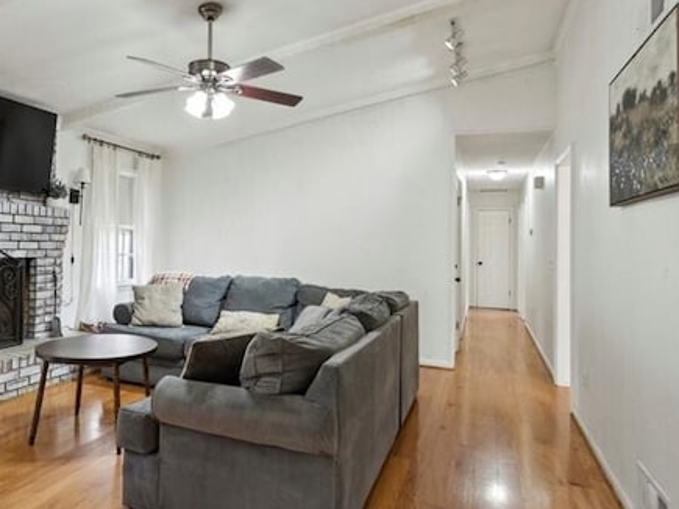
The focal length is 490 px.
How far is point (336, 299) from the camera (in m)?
4.312
